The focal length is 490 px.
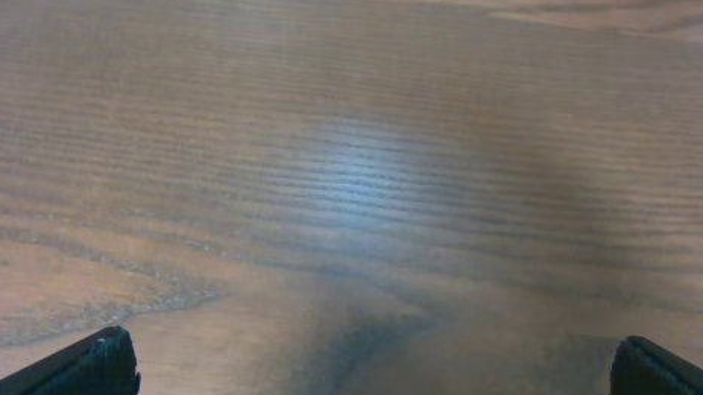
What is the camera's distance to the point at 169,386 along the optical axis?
6.96 inches

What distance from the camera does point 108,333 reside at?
3.59 inches

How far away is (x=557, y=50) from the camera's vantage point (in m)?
0.267

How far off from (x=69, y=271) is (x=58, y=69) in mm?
110

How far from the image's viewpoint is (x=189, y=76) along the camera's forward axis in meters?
0.246

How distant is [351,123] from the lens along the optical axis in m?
0.236

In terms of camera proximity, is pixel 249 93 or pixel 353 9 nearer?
pixel 249 93

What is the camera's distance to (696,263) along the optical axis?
0.681ft

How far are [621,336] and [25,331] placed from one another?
0.227m

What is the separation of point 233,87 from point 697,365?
235 millimetres

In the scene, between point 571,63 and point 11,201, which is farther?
point 571,63

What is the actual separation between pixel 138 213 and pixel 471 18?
7.97 inches

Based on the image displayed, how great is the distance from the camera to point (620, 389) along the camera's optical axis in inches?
3.61

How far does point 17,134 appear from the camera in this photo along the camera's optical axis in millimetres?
226

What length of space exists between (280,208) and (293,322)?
49mm

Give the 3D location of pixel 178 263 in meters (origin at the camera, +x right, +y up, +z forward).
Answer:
(-0.069, -0.026, 0.199)

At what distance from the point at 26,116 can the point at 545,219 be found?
9.50 inches

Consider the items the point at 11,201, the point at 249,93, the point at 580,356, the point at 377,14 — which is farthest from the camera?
the point at 377,14

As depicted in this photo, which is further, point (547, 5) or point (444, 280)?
point (547, 5)

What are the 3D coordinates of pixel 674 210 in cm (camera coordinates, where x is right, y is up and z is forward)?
(14.9, -0.6, 22.0)

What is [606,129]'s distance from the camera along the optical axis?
0.793 feet

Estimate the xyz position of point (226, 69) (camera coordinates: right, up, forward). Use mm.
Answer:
(-63, 65, 250)

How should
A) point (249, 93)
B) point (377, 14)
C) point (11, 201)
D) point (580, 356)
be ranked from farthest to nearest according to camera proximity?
1. point (377, 14)
2. point (249, 93)
3. point (11, 201)
4. point (580, 356)
